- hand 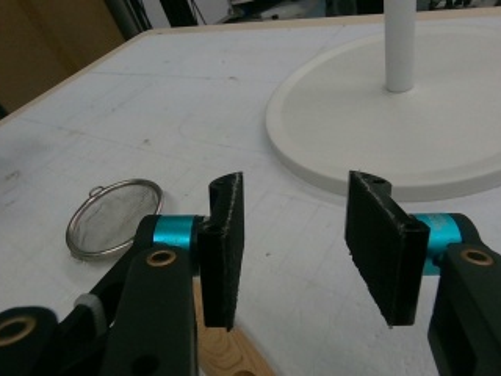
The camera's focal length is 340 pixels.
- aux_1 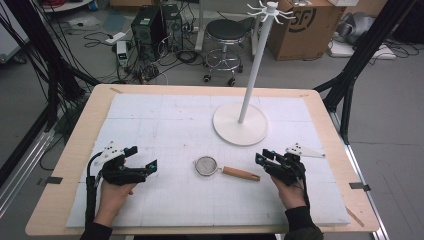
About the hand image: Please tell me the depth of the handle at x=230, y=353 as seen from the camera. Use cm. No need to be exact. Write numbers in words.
Fifteen centimetres.
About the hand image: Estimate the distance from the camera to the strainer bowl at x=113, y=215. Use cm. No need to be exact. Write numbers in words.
Twenty-six centimetres.
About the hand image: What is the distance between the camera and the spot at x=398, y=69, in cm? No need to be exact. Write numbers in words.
Twenty-three centimetres.
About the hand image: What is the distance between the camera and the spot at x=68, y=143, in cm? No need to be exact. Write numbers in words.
Thirty-eight centimetres.
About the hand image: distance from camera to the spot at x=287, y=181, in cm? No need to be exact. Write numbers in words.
Twenty-three centimetres.
